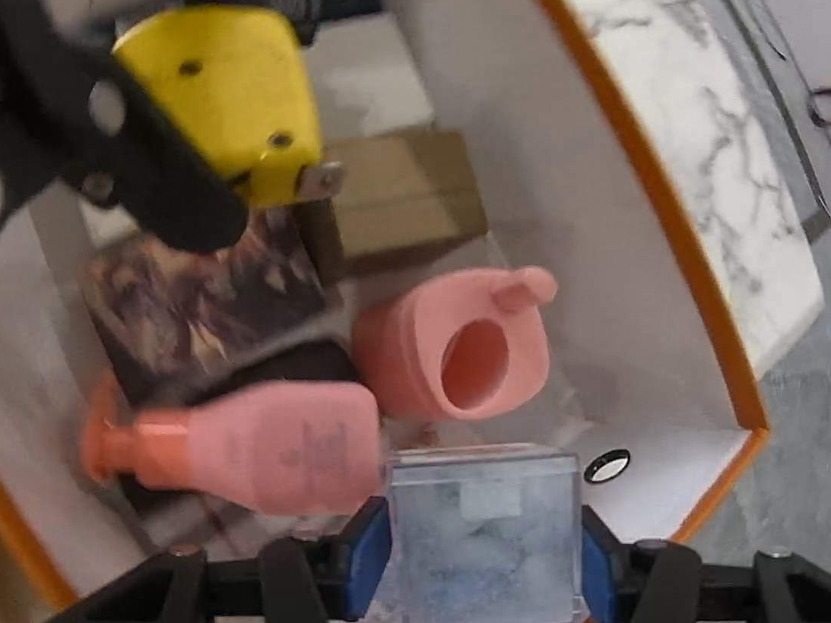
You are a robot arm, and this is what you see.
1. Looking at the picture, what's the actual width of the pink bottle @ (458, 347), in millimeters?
49 mm.
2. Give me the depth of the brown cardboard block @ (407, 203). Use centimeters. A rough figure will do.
19 cm.
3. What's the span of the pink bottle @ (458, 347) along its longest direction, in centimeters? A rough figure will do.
8 cm.
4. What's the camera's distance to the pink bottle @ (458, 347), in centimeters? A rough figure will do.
20 cm.
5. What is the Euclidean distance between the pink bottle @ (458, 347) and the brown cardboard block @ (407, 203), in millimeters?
55 mm.
